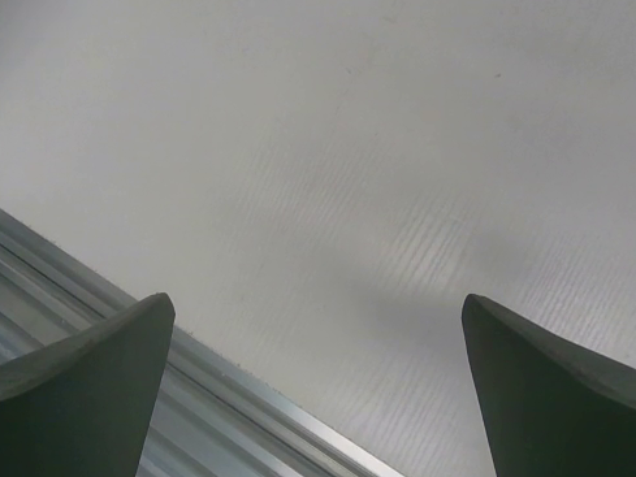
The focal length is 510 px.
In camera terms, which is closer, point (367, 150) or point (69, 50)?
point (367, 150)

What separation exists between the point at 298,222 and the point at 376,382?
123 mm

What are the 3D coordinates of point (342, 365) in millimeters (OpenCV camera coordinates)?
(17, 87, 345)

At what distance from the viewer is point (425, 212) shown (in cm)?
33.6

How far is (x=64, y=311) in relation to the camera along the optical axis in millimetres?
419

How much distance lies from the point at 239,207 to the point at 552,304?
0.728 feet

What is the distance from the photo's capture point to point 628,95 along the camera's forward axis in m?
0.305

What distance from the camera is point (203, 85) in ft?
1.293

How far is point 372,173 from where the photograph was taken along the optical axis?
1.145ft

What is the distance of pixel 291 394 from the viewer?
0.355m

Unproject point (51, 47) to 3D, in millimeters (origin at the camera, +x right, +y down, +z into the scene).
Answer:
(-233, -167, 443)

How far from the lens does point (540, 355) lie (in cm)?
9.8

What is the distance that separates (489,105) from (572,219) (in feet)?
0.291

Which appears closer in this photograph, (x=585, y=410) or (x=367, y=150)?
(x=585, y=410)

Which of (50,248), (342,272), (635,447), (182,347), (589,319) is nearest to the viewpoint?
(635,447)

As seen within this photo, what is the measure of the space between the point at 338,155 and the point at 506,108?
11.3cm

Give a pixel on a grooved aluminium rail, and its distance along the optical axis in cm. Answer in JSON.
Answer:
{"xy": [224, 413], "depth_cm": 36.9}

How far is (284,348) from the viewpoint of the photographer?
35.9cm
